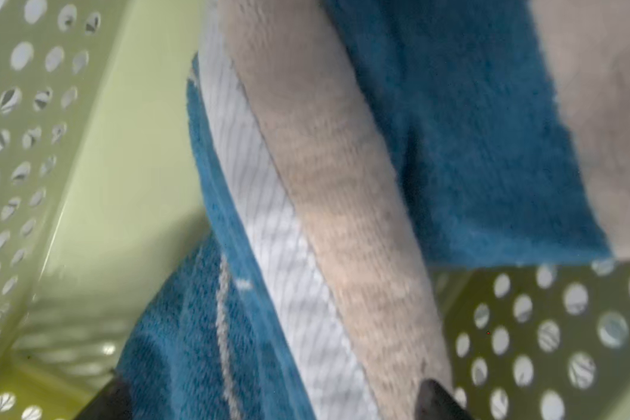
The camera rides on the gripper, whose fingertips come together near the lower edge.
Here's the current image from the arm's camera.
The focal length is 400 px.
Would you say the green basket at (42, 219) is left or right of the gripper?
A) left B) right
A
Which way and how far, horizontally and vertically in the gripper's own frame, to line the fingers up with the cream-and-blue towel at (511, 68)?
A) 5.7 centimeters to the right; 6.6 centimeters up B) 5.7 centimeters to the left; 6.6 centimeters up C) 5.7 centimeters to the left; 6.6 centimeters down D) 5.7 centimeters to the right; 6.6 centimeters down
A
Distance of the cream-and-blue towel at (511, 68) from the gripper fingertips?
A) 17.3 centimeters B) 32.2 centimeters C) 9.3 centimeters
C
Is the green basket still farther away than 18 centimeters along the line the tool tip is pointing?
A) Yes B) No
B
